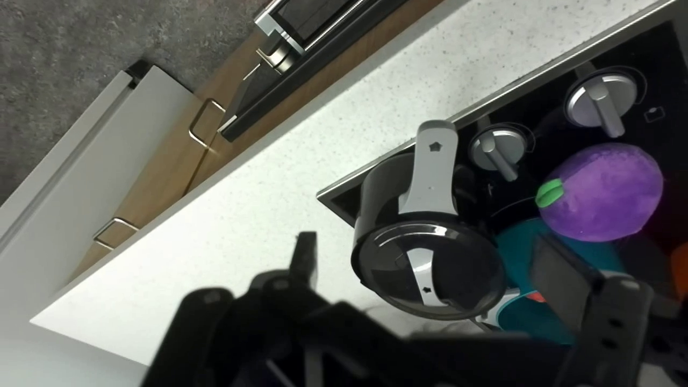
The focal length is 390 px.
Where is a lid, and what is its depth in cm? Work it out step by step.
Pixel: (428, 262)
Edges: (358, 270), (503, 270)
Apparent span = 503 - 358 = 145 px
Actual span ~ 10.6 cm
Depth = focal length * actual span / apparent span = 390 * 10.6 / 145 = 28.5 cm
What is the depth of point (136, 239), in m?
0.504
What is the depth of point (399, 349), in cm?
8.2
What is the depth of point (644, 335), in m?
0.087
